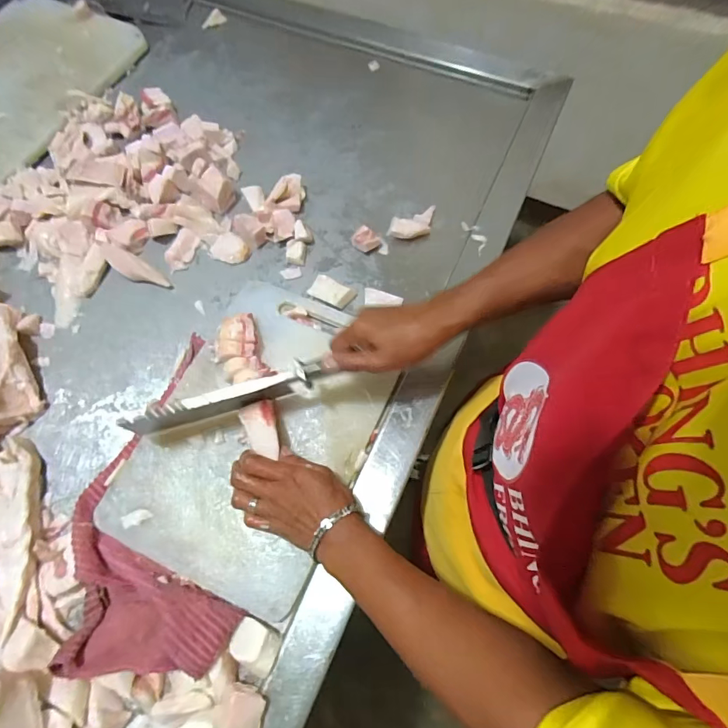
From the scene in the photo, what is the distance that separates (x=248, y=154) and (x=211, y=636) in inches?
24.98

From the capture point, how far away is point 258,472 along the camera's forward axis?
437mm

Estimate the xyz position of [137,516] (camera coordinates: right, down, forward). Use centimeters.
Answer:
(-24.0, 16.2, 46.6)

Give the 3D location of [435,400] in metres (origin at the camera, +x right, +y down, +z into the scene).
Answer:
(0.084, 0.042, 0.509)

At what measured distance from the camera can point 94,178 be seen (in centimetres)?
61.8

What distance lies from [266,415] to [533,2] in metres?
1.143

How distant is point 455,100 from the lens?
0.734 m

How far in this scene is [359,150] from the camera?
71.6cm

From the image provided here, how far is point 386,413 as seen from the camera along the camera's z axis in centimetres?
51.4

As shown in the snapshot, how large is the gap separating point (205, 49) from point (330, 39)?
0.213m

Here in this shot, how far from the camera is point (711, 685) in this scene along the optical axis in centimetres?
16.4

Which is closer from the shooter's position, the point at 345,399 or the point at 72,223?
the point at 345,399

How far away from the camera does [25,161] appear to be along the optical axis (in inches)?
26.05

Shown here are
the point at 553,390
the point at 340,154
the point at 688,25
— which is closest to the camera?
the point at 553,390

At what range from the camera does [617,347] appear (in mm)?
218

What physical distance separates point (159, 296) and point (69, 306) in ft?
0.388

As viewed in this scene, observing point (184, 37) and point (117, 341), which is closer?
point (117, 341)

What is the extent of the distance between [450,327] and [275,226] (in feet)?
1.037

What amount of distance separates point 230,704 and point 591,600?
343mm

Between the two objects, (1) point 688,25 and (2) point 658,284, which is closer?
(2) point 658,284

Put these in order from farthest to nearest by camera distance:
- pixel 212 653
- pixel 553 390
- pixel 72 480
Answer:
pixel 72 480 > pixel 212 653 > pixel 553 390

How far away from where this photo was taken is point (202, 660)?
0.399 m

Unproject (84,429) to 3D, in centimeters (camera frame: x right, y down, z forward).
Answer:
(-32.8, 7.8, 51.7)
